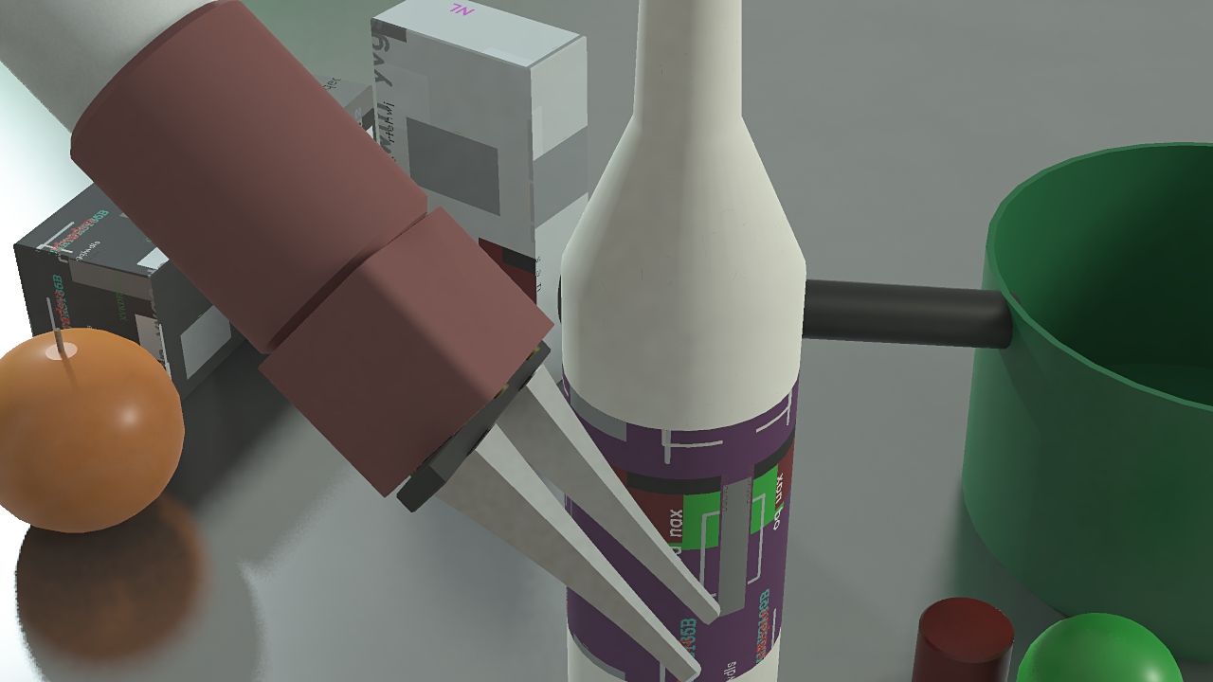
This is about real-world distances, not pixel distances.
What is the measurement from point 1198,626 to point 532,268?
305mm

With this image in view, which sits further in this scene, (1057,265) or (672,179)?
(1057,265)

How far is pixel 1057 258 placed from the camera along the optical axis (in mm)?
796

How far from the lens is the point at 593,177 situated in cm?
99.4

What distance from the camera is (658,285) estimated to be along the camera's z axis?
0.540 m

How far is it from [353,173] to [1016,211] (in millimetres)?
376

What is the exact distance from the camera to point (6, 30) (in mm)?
454

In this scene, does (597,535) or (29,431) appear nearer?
(597,535)

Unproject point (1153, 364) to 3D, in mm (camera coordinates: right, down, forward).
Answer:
(250, 11, 844)

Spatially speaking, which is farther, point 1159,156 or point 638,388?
point 1159,156

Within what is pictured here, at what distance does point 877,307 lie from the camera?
67.1 centimetres

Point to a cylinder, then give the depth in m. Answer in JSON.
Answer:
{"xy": [963, 642], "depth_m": 0.655}

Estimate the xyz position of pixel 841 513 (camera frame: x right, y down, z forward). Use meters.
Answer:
(0.097, 0.071, 0.763)

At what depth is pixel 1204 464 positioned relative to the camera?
642mm

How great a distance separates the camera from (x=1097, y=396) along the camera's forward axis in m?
0.654

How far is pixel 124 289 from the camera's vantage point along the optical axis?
0.791 m

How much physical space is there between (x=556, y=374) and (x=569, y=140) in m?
0.115

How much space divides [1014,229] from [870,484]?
122 millimetres
